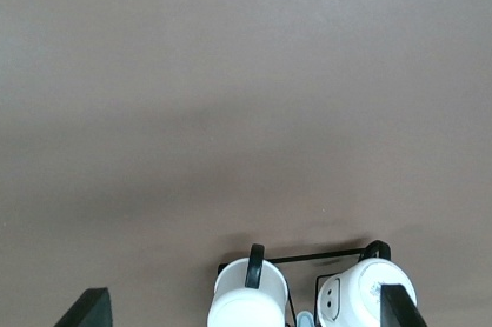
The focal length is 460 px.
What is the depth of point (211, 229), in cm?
64.2
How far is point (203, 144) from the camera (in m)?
0.614
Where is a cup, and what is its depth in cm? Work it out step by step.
Pixel: (246, 313)
Endpoints: (213, 299), (284, 306)
Apparent span = √((284 − 213)² + (306 − 299)²) = 71 px
Physical span ≈ 8.2 cm
Depth = focal length × physical span ÷ apparent span = 460 × 8.2 ÷ 71 = 53.1 cm
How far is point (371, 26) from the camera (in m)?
0.579
